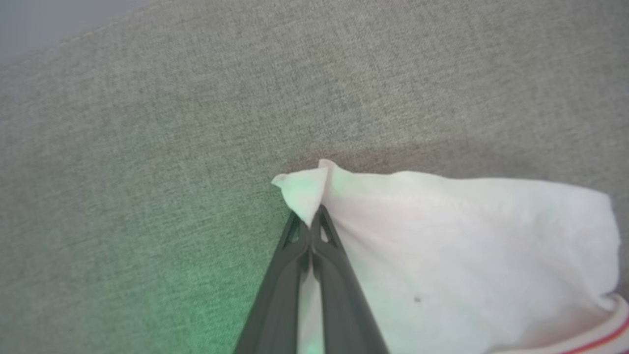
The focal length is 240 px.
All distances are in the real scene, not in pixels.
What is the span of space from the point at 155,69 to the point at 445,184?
13.2 cm

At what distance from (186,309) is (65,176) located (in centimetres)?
8.1

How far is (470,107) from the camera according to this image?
10.0 cm

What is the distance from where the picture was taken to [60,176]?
0.104m

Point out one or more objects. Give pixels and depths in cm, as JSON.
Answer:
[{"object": "white sleeve", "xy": [442, 245], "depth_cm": 9.9}]

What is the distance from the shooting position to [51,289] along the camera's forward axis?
10.3cm

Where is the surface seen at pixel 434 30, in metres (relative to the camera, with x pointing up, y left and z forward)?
(0.059, -0.051, 0.099)

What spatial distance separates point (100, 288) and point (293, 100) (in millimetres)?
118

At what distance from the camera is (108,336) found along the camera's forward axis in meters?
0.102

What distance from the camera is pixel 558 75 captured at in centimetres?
9.7

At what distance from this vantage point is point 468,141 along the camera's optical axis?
3.97 inches

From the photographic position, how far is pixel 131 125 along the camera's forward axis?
104mm

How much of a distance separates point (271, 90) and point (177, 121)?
43mm

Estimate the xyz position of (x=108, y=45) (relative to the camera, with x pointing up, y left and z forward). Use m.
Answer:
(0.056, 0.092, 0.104)

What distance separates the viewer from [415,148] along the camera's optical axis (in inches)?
3.99
